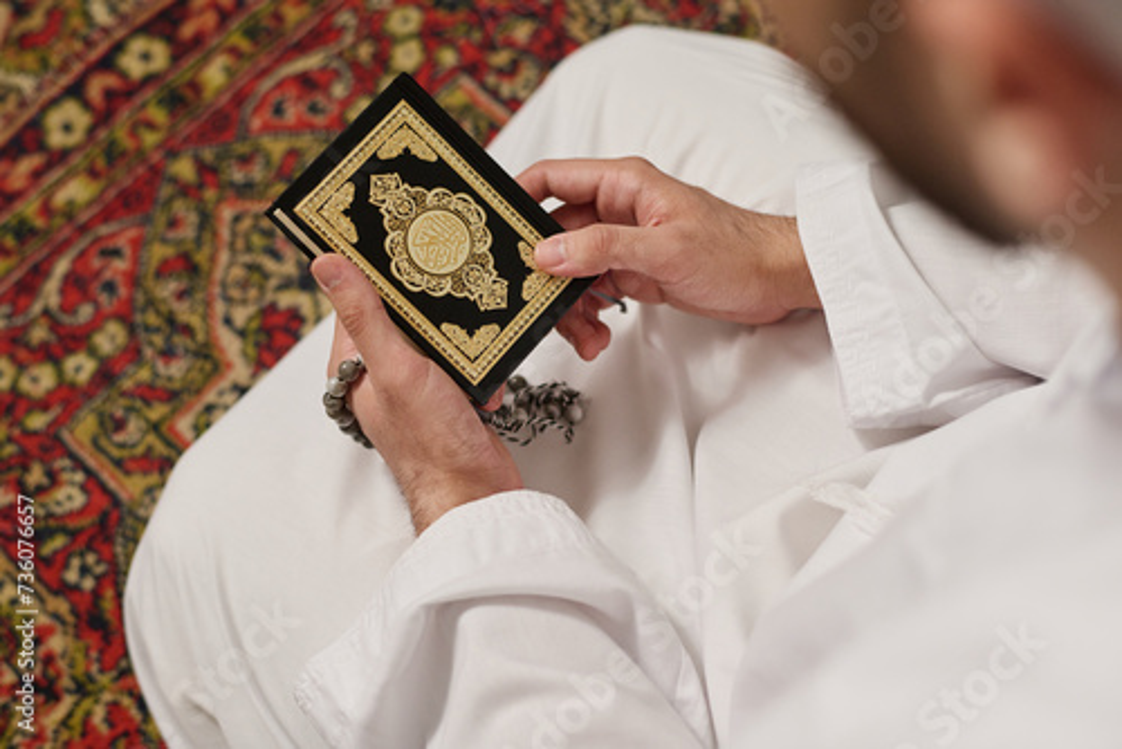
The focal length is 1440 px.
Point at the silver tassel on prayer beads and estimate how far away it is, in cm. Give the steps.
Position in the image: (535, 411)
Edge pixels: (481, 418), (582, 404)
Size in the image = sqrt((582 - 481)^2 + (418 - 404)^2) = 102 px
True size ≈ 5.2 cm
Distance = focal length * true size / size in the image = 1440 * 5.2 / 102 = 73.4 cm
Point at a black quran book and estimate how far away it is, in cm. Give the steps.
Position in the image: (434, 236)
Edge pixels: (342, 133), (532, 348)
Size in the image = sqrt((532 - 342)^2 + (348 - 133)^2) = 287 px
True size ≈ 14.0 cm
Distance = focal length * true size / size in the image = 1440 * 14.0 / 287 = 70.2 cm
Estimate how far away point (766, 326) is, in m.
0.744
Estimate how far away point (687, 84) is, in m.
0.806
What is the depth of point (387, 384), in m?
0.672
